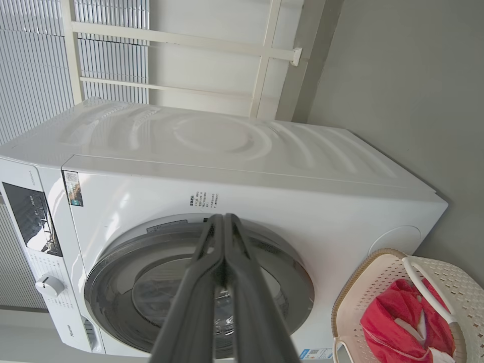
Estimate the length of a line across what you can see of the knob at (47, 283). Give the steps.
Physical size ≈ 5.5 cm
Opposite edges: (41, 277), (58, 294)
Size in the image = sqrt((58 - 41)^2 + (294 - 277)^2) = 24 px
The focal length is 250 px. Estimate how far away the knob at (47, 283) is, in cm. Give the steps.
Depth = focal length * physical size / size in the image = 250 * 5.5 / 24 = 57.3 cm
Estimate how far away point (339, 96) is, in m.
0.885
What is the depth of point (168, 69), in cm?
116.4
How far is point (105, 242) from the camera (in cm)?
47.1
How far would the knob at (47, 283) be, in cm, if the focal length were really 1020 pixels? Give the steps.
Depth = focal length * physical size / size in the image = 1020 * 5.5 / 24 = 233.8 cm
